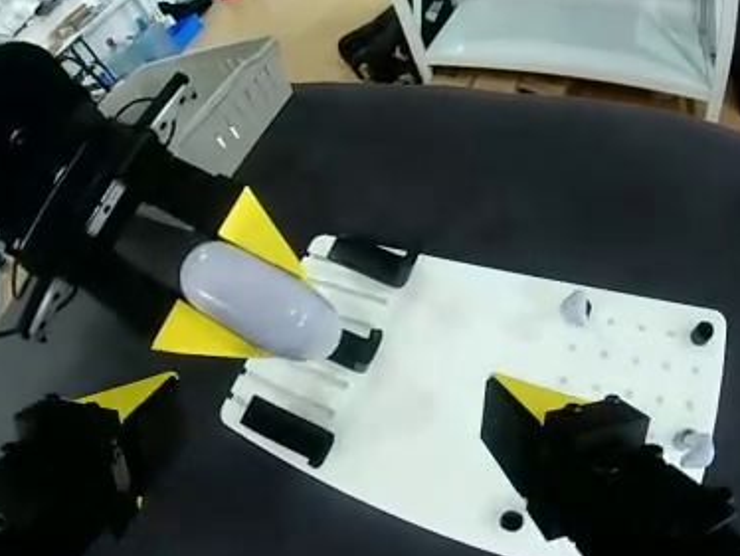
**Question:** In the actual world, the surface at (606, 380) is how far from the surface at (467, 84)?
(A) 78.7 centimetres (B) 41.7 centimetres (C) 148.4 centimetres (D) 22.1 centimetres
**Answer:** C

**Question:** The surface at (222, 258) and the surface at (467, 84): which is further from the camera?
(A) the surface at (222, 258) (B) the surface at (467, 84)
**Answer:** B

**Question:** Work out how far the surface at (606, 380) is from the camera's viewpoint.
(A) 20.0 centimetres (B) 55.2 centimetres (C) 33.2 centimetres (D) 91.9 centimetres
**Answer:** A

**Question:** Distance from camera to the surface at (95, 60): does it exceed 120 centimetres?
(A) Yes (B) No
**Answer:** A

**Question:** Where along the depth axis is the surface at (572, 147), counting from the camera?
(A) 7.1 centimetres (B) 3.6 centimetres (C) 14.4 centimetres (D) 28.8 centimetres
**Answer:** D

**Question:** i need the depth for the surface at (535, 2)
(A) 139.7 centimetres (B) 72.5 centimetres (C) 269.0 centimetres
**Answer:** A

